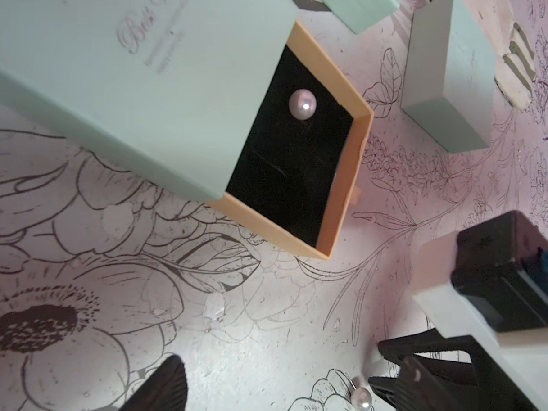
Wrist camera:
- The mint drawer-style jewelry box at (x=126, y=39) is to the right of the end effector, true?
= No.
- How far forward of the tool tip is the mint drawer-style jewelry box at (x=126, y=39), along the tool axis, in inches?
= 1.8
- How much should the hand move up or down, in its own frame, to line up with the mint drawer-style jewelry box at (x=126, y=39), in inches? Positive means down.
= -3.5
